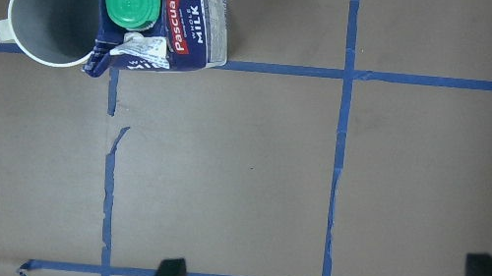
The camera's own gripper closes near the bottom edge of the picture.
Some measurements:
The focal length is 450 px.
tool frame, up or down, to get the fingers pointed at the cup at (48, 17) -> up
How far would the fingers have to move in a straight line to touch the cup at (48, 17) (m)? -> 0.382 meters
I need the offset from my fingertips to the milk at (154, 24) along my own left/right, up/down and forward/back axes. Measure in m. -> left: 0.096 meters, up: 0.095 meters, forward: 0.133 meters
